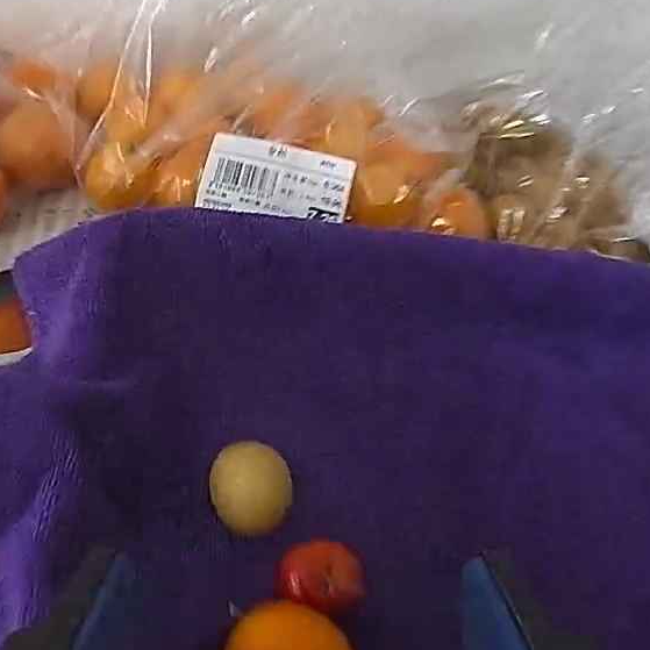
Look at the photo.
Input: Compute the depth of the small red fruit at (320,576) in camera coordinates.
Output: 181 millimetres
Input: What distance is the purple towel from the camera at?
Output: 250 millimetres
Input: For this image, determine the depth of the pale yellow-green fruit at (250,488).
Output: 194 millimetres
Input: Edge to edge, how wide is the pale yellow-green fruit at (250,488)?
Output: 23 millimetres
